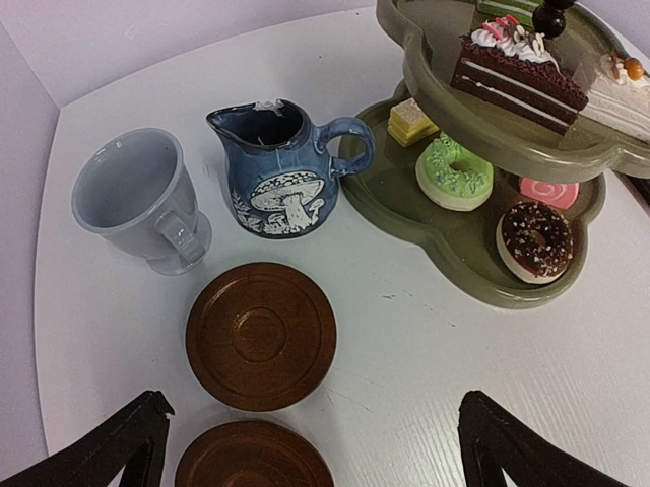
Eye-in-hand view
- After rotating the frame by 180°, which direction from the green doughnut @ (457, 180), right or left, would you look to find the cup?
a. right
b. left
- a.
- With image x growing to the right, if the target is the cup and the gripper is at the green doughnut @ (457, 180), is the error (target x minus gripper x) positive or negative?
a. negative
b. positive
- a.
